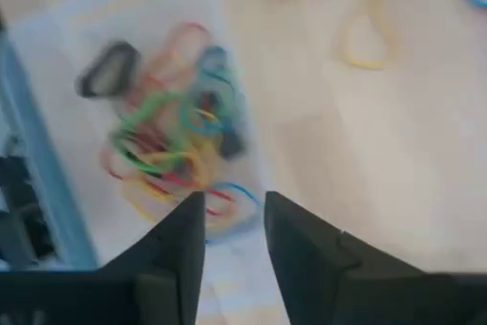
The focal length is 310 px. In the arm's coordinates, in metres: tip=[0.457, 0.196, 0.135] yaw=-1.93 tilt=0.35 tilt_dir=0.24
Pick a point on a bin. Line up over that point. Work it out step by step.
Bin: at (47, 41)
Spot straight below the gripper: (248, 165)
Offset right in the picture: about -0.170 m
Offset up in the picture: about 0.104 m
Picture right, in the arm's axes = (cos(yaw), sin(yaw)) = (cos(-1.93), sin(-1.93)) = (-0.352, -0.936)
Picture up, in the arm's axes = (-sin(yaw), cos(yaw)) = (0.936, -0.352)
Move = offset right * picture right + offset up * picture up = -0.170 * (-0.352, -0.936) + 0.104 * (0.936, -0.352) = (0.157, 0.123) m
New position = tip + move = (0.457, 0.196) + (0.157, 0.123) = (0.614, 0.319) m
Distance to move = sqrt(0.157^2 + 0.123^2) = 0.199 m
Lined up to begin with (within 0.02 m)? 0.199 >= 0.02, so no
